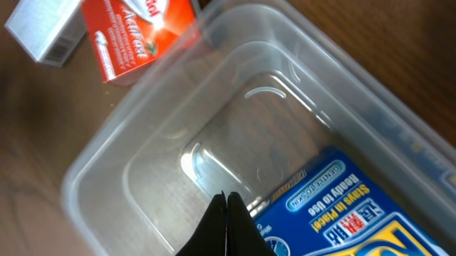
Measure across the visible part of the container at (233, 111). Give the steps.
Real span ≈ 25.6 cm
Edge pixels: (100, 130), (421, 121)
Span in the image = sqrt((421 - 100)^2 + (130 - 121)^2) = 321 px
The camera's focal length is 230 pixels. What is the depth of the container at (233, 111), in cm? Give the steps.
Distance = focal length * real span / span in the image = 230 * 25.6 / 321 = 18.3 cm
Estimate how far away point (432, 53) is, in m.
0.152
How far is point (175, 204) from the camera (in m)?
0.200
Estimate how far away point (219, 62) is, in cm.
18.5
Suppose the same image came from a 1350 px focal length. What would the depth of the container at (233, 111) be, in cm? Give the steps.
Distance = focal length * real span / span in the image = 1350 * 25.6 / 321 = 107.7 cm
